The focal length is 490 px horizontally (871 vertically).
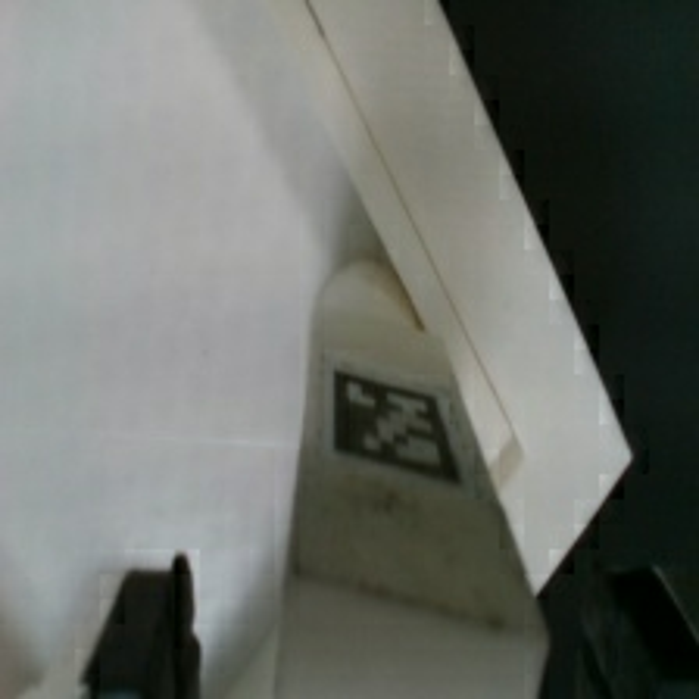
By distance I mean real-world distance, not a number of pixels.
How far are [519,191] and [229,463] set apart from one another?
0.300 feet

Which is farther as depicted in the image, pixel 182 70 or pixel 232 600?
pixel 232 600

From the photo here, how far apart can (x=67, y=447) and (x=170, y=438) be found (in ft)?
0.098

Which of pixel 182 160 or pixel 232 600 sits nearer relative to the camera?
pixel 182 160

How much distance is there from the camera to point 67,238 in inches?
5.29

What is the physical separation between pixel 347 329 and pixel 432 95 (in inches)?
1.33

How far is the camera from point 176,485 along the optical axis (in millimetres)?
147

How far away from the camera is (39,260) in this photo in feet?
0.443

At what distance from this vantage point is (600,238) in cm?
14.0

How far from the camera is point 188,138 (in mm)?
130

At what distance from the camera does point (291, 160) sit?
0.433 ft

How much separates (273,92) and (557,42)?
75 mm

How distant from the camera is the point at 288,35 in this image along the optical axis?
103 millimetres

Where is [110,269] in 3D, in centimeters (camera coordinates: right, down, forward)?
(-6.7, -1.1, 13.6)

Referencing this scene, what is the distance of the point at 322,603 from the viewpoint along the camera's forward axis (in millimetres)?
56

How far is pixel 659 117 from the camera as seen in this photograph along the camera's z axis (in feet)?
0.442

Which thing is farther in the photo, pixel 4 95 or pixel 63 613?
pixel 63 613

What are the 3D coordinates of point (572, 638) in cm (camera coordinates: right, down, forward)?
(7.1, 5.4, 16.2)

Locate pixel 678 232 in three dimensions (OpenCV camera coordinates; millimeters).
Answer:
(92, -18, 141)

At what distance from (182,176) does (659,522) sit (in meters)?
0.155

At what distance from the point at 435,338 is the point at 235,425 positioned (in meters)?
0.063
